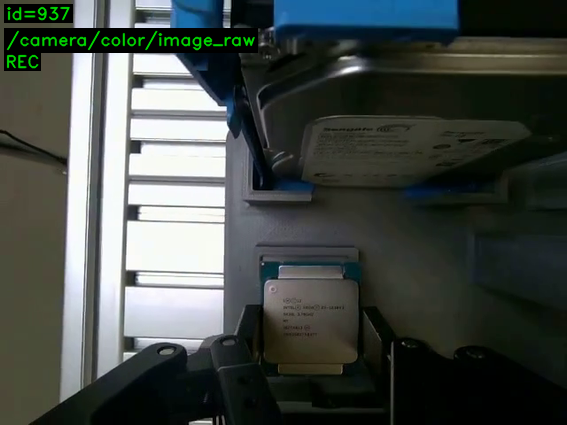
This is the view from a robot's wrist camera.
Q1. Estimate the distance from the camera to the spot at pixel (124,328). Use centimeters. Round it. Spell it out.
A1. twenty centimetres

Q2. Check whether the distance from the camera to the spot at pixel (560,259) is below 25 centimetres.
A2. yes

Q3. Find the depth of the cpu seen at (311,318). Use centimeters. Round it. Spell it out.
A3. fourteen centimetres

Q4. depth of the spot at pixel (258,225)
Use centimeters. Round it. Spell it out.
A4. twenty centimetres

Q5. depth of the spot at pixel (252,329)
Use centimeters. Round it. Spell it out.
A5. twelve centimetres

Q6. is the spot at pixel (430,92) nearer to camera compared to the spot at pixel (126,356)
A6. yes

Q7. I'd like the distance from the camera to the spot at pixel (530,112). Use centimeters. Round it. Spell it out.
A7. seven centimetres

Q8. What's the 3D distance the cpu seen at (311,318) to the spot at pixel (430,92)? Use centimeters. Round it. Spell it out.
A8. ten centimetres

